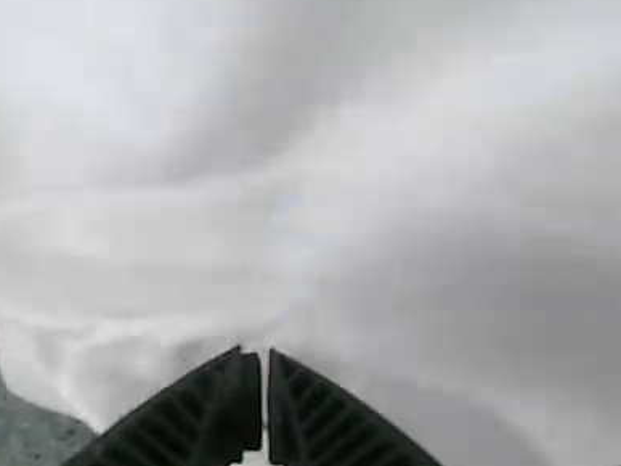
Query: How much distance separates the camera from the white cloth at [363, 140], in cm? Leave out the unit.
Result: 11.9
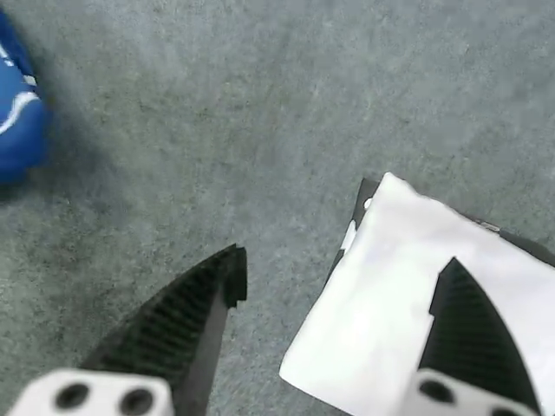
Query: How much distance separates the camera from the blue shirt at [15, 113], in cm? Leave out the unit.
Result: 18.9
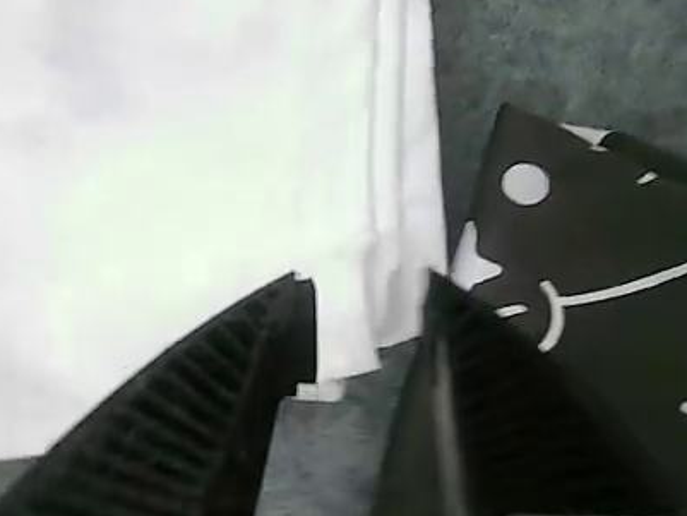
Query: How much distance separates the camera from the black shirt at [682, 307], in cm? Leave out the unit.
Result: 19.8
